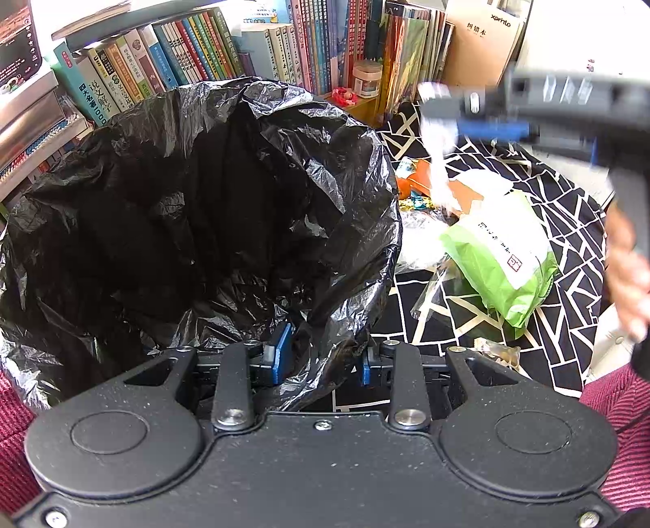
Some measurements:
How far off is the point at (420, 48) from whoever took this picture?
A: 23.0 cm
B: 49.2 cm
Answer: B
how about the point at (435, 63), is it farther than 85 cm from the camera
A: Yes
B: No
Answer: B
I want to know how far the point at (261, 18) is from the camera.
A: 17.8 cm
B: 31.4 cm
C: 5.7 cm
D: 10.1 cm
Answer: B
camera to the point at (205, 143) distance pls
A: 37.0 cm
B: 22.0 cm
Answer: B
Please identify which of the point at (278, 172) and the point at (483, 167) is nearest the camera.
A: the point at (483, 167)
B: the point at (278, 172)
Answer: B
